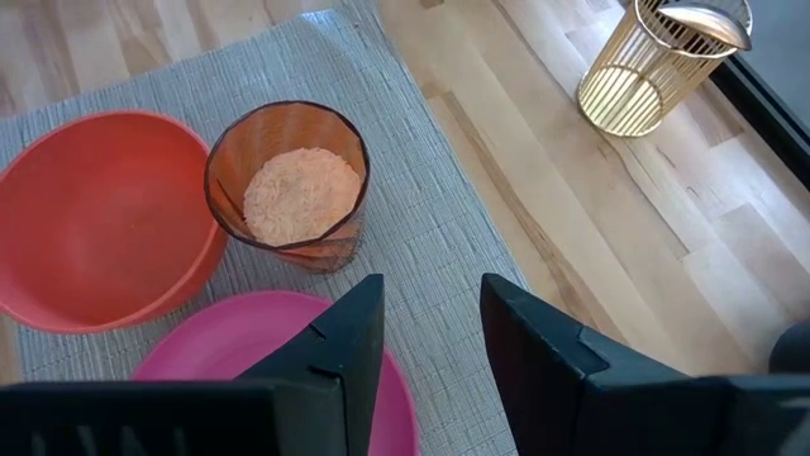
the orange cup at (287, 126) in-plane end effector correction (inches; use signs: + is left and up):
[3, 1]
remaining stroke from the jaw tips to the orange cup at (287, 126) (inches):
6
